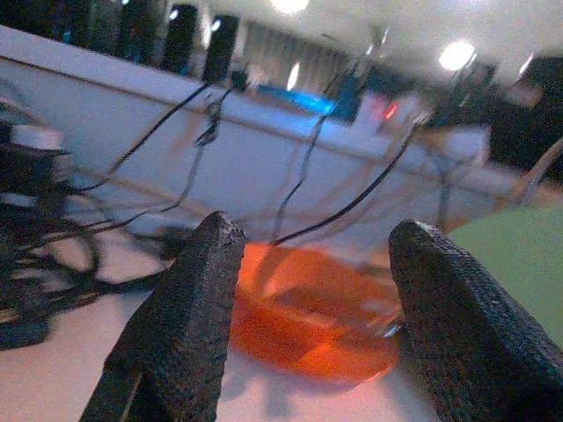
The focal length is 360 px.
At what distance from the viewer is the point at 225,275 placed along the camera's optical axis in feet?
0.274

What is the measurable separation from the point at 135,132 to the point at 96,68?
9.2 centimetres

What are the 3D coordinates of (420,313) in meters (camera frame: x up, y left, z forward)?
(-0.024, -0.032, 0.083)

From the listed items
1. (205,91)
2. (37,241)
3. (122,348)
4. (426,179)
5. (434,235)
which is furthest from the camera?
(426,179)

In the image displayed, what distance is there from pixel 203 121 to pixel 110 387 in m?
0.478

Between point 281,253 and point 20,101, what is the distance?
1.325ft

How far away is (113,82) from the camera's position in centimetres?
46.5

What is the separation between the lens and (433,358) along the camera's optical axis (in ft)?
0.249

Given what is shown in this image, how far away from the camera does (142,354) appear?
5.8cm

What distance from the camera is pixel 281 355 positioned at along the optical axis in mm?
315

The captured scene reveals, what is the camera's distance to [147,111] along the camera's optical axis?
1.597ft

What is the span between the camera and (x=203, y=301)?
68 mm

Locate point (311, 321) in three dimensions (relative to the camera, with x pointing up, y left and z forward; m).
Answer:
(-0.091, -0.023, 0.292)

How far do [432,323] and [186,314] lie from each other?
5.2 centimetres

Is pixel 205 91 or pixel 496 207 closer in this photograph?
pixel 205 91

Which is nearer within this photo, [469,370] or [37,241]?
[469,370]

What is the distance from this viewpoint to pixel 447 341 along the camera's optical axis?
71 mm
